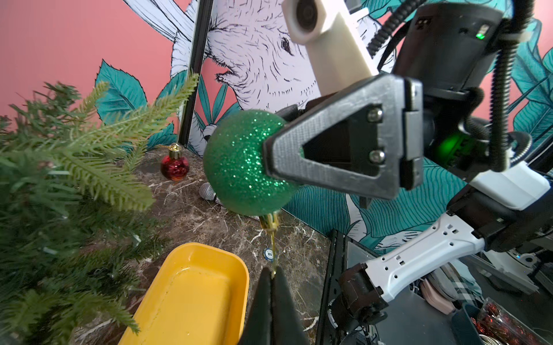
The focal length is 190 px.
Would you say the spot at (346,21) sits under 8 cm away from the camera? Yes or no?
No

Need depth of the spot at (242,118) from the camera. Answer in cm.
I'd say 9.0 cm.

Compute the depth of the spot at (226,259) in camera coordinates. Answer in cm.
About 41.5 cm.

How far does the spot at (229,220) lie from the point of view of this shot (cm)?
Looks like 58.0 cm.

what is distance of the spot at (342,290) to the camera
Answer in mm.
400 mm.

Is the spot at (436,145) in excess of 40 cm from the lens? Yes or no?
No

